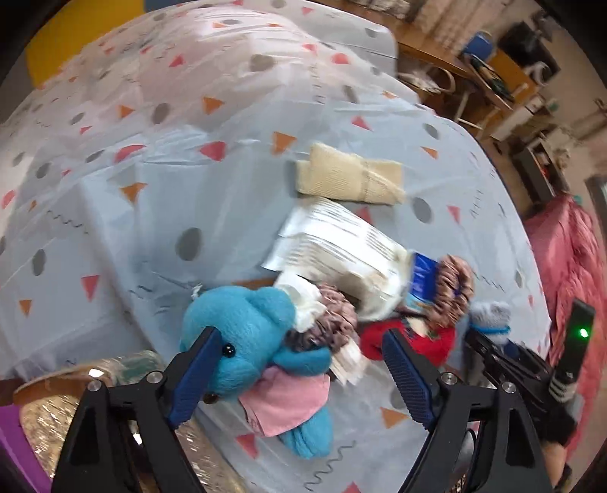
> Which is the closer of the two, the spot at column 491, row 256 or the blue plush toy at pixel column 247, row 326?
the blue plush toy at pixel column 247, row 326
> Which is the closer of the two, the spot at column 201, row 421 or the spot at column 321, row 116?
the spot at column 201, row 421
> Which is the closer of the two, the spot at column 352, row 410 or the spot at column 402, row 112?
the spot at column 352, row 410
